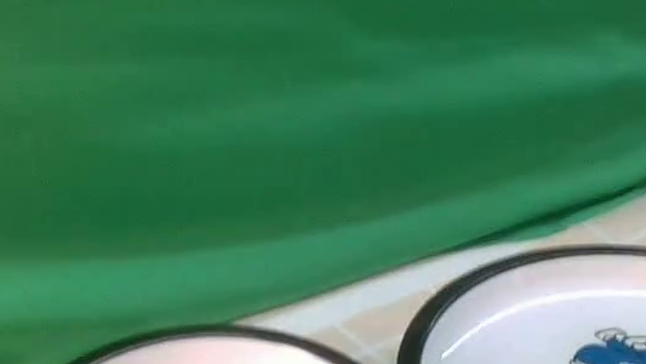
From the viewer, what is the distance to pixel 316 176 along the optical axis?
0.44 m

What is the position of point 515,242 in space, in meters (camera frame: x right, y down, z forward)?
(0.088, 0.028, 0.496)

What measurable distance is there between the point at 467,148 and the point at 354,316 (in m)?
0.09

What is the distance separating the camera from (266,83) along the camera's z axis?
0.41m

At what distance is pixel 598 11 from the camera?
492 mm

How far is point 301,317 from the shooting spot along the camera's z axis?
17.27 inches

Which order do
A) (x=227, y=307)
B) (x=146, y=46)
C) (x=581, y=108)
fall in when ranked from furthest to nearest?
(x=581, y=108) → (x=227, y=307) → (x=146, y=46)

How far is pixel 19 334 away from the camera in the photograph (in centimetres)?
39.2

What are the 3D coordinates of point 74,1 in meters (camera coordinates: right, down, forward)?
(-0.078, -0.057, 0.365)

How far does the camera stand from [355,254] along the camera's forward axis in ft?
1.51

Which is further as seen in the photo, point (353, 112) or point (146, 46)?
point (353, 112)

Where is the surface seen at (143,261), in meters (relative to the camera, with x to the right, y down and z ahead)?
(-0.065, 0.029, 0.416)

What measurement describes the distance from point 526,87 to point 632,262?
9.5 centimetres

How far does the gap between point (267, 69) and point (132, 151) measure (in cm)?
5.7

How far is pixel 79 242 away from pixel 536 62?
0.21m

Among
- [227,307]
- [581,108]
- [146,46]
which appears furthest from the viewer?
[581,108]

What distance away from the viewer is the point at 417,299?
0.45 metres

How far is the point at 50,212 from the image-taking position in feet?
1.28

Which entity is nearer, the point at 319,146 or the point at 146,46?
the point at 146,46

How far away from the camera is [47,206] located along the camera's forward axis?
0.39m

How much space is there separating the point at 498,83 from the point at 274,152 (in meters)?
0.11

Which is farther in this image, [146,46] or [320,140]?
[320,140]

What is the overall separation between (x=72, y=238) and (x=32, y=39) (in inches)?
2.91
